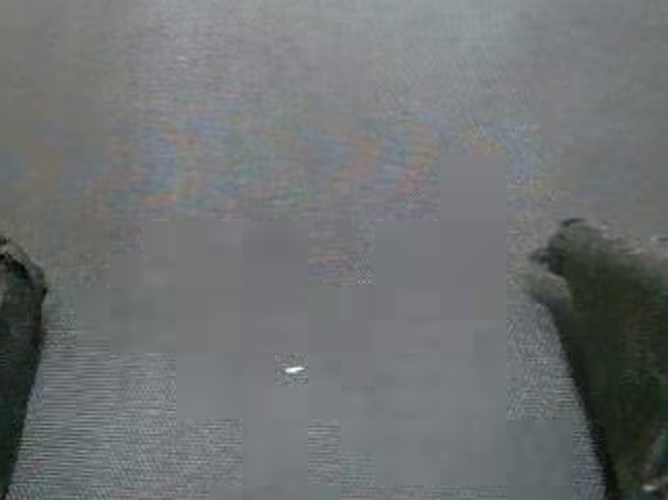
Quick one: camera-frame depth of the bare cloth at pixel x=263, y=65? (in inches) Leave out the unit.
6.0

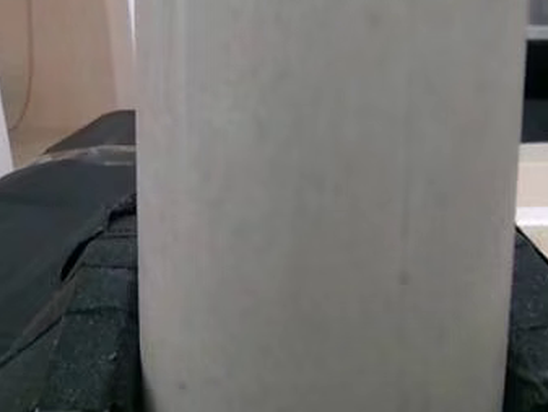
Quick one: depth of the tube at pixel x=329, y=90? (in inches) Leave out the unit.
2.2

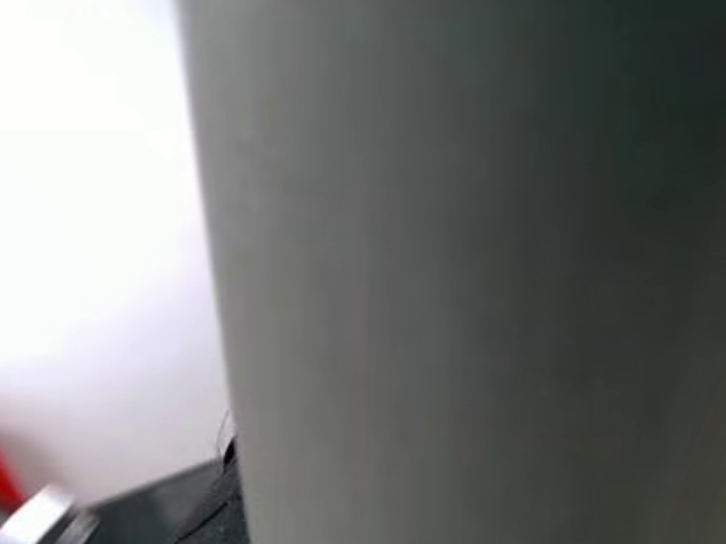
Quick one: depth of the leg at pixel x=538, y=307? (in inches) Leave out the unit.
1.8

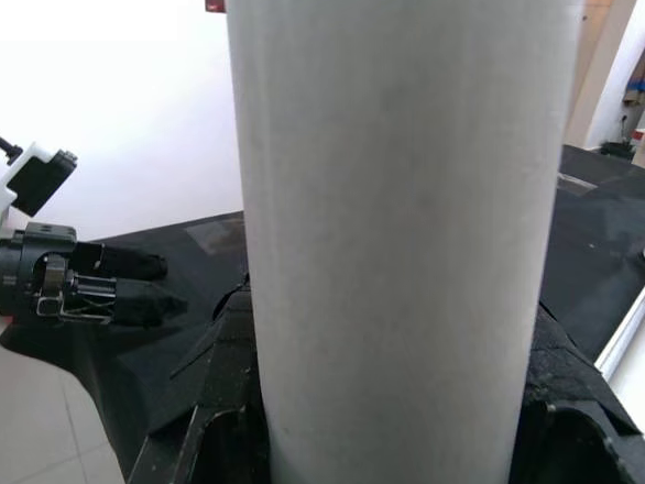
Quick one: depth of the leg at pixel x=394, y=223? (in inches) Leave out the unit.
1.9

